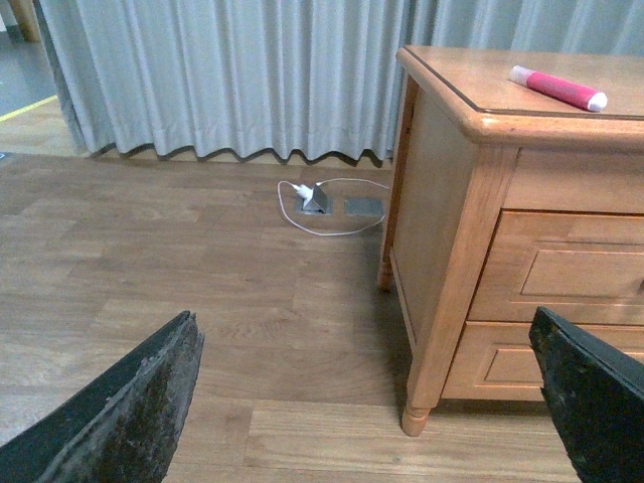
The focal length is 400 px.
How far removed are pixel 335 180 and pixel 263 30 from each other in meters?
0.543

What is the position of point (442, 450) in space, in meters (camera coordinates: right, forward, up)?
(0.190, 0.627, -0.319)

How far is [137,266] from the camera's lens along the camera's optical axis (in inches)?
39.84

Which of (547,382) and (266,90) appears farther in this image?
(266,90)

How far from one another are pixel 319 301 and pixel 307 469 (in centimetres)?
39.1

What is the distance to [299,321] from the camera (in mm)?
877

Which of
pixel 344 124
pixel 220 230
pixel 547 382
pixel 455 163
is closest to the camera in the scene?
pixel 547 382

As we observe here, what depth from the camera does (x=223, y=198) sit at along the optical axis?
4.360 feet

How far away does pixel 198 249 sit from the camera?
108.4 centimetres

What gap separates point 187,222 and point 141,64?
55.7 cm

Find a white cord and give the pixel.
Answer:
(305, 191)

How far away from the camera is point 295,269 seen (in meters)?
1.030

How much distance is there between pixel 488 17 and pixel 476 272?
98.4cm

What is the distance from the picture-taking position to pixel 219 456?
2.015ft

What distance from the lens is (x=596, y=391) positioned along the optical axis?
0.252ft

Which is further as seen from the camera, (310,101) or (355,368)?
(310,101)

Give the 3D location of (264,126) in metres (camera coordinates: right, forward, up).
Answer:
(-0.203, 1.419, 0.428)

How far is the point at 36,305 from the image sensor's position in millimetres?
887
